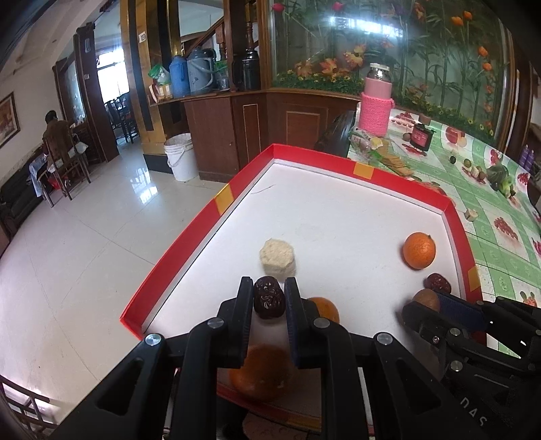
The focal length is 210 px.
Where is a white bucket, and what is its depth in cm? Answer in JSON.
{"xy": [181, 155], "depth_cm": 157.1}
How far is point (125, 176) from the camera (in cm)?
196.2
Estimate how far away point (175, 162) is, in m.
1.618
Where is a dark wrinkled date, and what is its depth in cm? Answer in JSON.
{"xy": [269, 298], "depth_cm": 11.3}
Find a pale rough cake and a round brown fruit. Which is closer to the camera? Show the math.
Pale rough cake: pixel (277, 257), depth ~ 13.6 cm
Round brown fruit: pixel (426, 300), depth ~ 10.9 cm
Compare the depths: 10.9 < 13.6
Closer to the camera: round brown fruit
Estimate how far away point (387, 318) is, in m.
0.127
